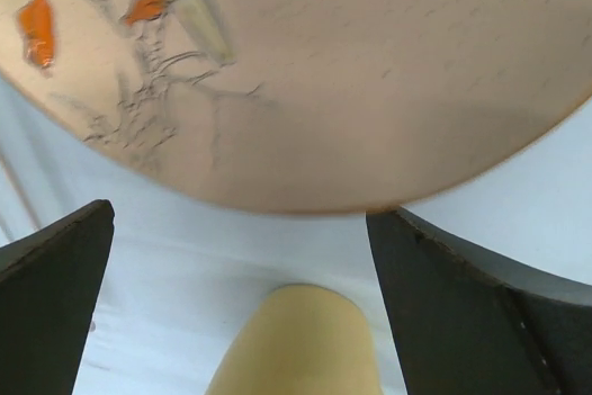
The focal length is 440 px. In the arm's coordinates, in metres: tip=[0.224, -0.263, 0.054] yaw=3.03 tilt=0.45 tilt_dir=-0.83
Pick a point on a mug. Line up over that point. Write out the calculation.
Mug: pixel (295, 357)
Where the gripper would land: (257, 161)
Offset right in the picture ≈ 0.027 m
Offset up in the picture ≈ -0.069 m
Picture right, in the arm's axes = (cos(yaw), sin(yaw)) = (cos(3.03), sin(3.03)) = (-0.994, 0.111)
Picture up, in the arm's axes = (-sin(yaw), cos(yaw)) = (-0.111, -0.994)
Move = offset right × picture right + offset up × picture up = 0.027 × (-0.994, 0.111) + (-0.069) × (-0.111, -0.994) = (-0.019, 0.072) m
Target = tip + move = (0.224, -0.263) + (-0.019, 0.072) = (0.205, -0.191) m
Length of the move = √((-0.019)² + 0.072²) = 0.074 m
Lined up before moving (within 0.02 m)? 0.074 ≥ 0.02, so no
